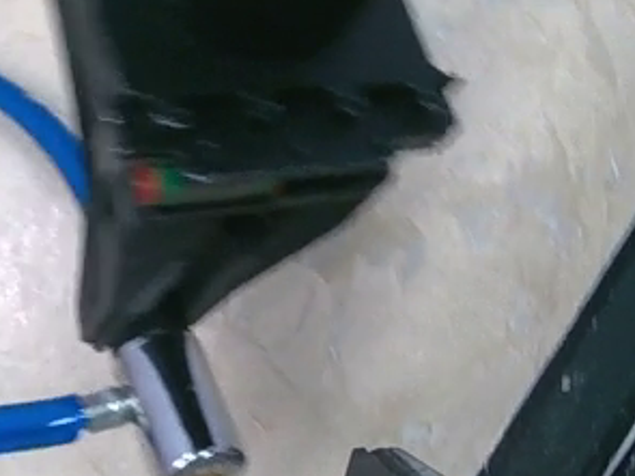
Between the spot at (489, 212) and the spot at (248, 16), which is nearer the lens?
The spot at (248, 16).
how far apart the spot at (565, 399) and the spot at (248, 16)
19.6 cm.
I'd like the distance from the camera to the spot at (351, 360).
32.0 cm.
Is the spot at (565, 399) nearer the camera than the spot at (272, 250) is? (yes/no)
No.
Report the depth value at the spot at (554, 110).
35.6 cm.
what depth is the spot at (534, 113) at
35.6 cm.
